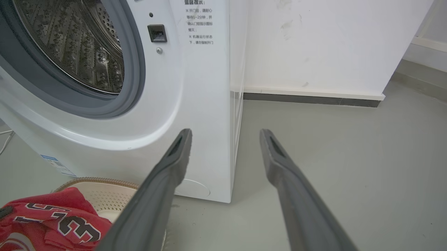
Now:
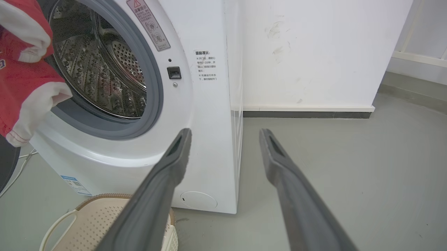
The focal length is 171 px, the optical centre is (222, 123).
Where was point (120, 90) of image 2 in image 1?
[106, 61]
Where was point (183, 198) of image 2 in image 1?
hidden
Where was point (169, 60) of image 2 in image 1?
[151, 14]
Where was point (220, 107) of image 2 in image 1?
[217, 82]
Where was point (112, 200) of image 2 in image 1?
[95, 185]
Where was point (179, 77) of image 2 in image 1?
[164, 40]
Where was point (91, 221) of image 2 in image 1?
hidden
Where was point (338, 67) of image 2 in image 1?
[352, 48]
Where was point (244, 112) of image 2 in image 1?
[245, 94]
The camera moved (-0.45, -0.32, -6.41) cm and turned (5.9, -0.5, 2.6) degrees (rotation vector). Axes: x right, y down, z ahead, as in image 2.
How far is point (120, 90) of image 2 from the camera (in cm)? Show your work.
Match in image 1: (106, 61)
Lens distortion: small
With the camera's turn undone = (106, 61) rotated by (-5.9, 0.5, -2.6) degrees = (109, 86)
Disparity in x = 109 - 120 = -11 px
Pixels from centre = 109 - 222 = -113 px
Depth = (focal length * move right - pixels from centre * move ahead) / disparity = (171 * (-0.45) - (-113) * (-6.41)) / (-11) = (-76.95 - 724.33) / (-11) = -801.28 / (-11) = 72.8 cm
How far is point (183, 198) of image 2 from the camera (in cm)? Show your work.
Match in image 1: hidden, so can't triangulate
Depth by eye ≈ 53.0 cm
